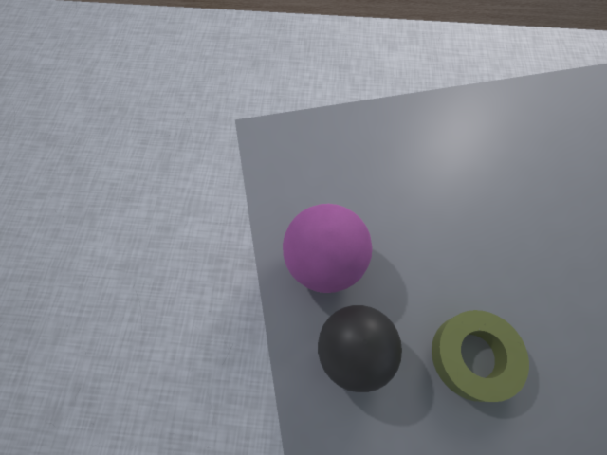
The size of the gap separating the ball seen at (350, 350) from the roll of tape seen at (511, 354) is 3.0 cm.
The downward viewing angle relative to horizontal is 65°.
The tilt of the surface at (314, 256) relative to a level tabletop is 37°.
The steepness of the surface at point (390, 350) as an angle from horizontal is 37°.
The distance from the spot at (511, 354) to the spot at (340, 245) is 14.4 cm.
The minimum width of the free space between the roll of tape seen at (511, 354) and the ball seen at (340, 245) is 6.9 cm.
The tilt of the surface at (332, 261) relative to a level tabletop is 37°.
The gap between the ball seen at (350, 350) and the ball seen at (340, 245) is 1.2 cm.
